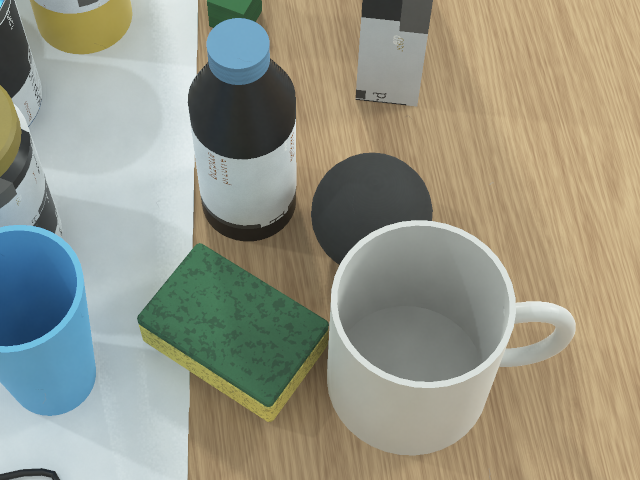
The 3D distance between the ball at (x=365, y=200) and the point at (x=498, y=435) comes to 143 mm.
In this image, the depth of the ball at (x=365, y=200) is roughly 651 mm.
As far as I can tell, the cup at (x=35, y=310) is 648 mm from the camera.
The distance from the camera to the point at (x=498, y=435) is 660 mm.
For the point at (x=569, y=64) versus the sponge at (x=234, y=331), the deeper object is the point at (x=569, y=64).
The estimated distance from the sponge at (x=234, y=331) to the point at (x=135, y=324) is 66 mm.
The bottle at (x=244, y=134) lies at a distance from the cup at (x=35, y=310) of about 145 mm.
From where the picture was taken, the point at (x=135, y=324) is about 684 mm away.
